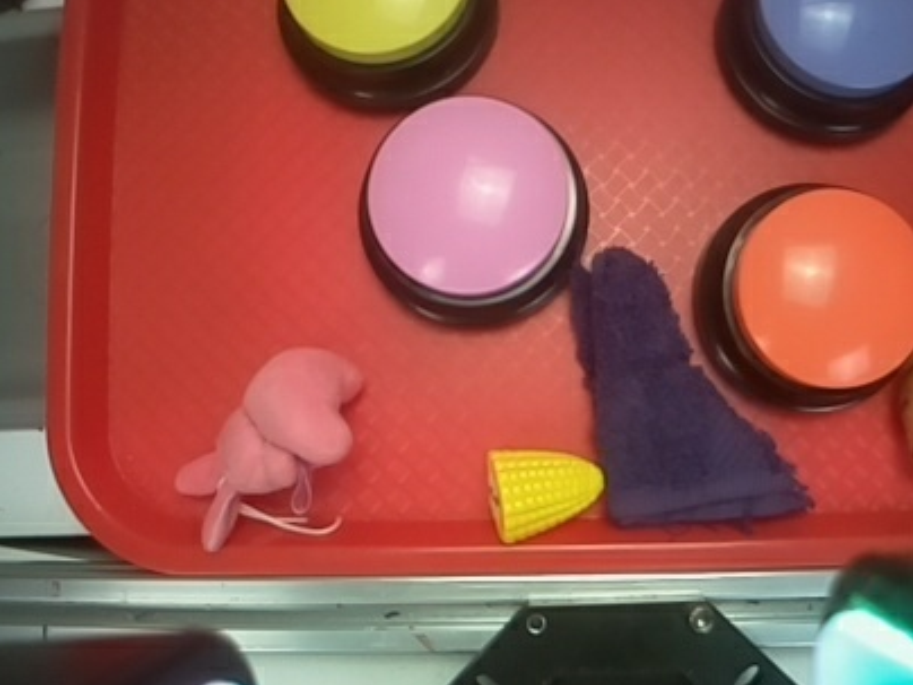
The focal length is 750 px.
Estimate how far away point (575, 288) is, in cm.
29.0
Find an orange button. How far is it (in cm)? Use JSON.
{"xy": [825, 290], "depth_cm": 25.9}
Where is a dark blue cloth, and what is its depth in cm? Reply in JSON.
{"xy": [663, 410], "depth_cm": 28.4}
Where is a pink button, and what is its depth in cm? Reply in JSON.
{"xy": [471, 200], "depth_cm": 26.5}
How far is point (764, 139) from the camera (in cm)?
29.7
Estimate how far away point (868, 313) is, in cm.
26.0
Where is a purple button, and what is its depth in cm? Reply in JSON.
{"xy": [846, 7], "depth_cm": 26.3}
